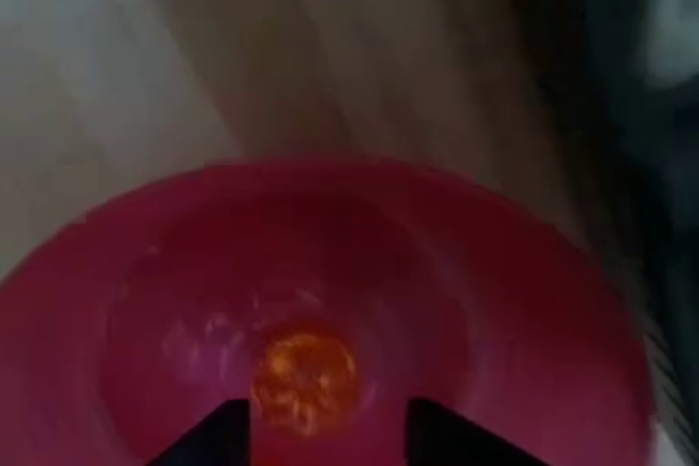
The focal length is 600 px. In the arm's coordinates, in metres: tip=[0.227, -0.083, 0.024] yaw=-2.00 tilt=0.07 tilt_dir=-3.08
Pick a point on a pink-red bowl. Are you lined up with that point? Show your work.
Pink-red bowl: at (43, 375)
Where the gripper would land: (305, 353)
Gap right in the image ~ -0.059 m
Gap up in the image ~ -0.005 m
Image right, in the arm's axes = (cos(yaw), sin(yaw)) = (cos(-2.00), sin(-2.00)) = (-0.416, -0.909)
Image up, in the arm's axes = (-sin(yaw), cos(yaw)) = (0.909, -0.416)
Move = gap right * image right + gap up * image up = -0.059 * (-0.416, -0.909) + (-0.005) * (0.909, -0.416) = (0.020, 0.056) m
Target = tip + move = (0.227, -0.083) + (0.020, 0.056) = (0.247, -0.027) m
Distance to move = sqrt(0.020**2 + 0.056**2) = 0.059 m
Lined up (within 0.02 m)? 0.059 >= 0.02, so no
